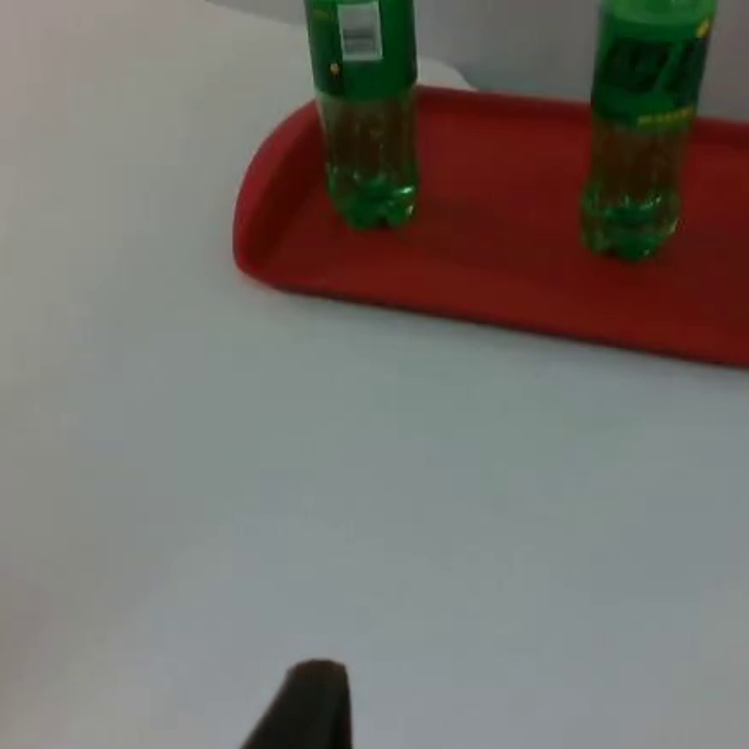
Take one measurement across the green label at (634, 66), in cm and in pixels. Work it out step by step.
Physical span ≈ 5.8 cm
Opposite edges: (598, 62), (702, 76)
Span in pixels = √((702 - 598)² + (76 - 62)²) = 105 px
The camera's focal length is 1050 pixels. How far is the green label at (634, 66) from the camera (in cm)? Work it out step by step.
Depth = focal length · physical span / span in pixels = 1050 · 5.8 / 105 = 58.0 cm
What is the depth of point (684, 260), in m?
0.668
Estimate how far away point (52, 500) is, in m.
0.550
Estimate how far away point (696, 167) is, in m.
0.742
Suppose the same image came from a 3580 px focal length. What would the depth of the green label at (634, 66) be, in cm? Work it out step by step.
Depth = focal length · physical span / span in pixels = 3580 · 5.8 / 105 = 197.8 cm
